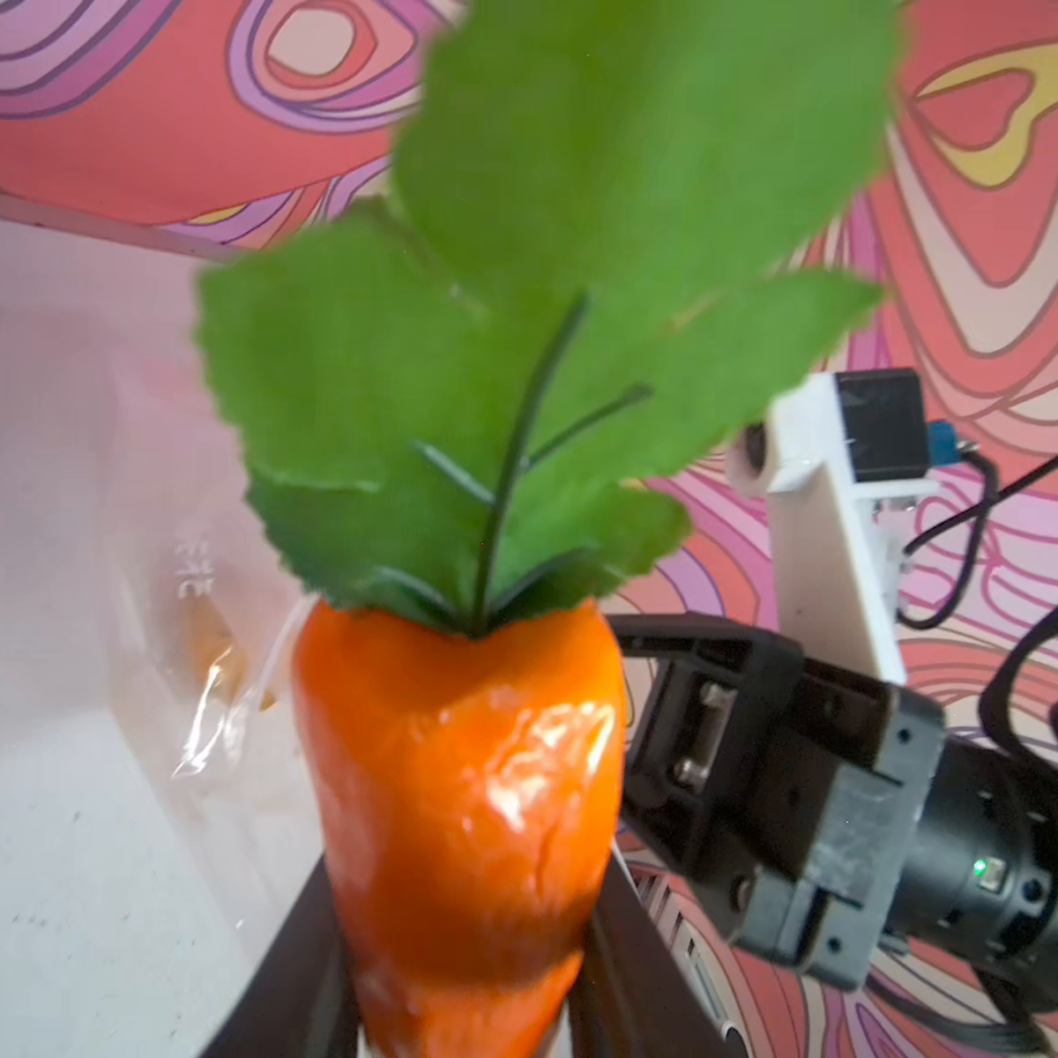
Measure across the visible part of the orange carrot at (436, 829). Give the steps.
Physical span ~ 3.2 cm
Edges: (322, 831), (616, 828)
Span in the image = sqrt((616 - 322)**2 + (831 - 828)**2) = 294 px
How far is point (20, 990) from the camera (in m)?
0.264
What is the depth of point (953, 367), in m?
0.470
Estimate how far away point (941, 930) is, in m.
0.157
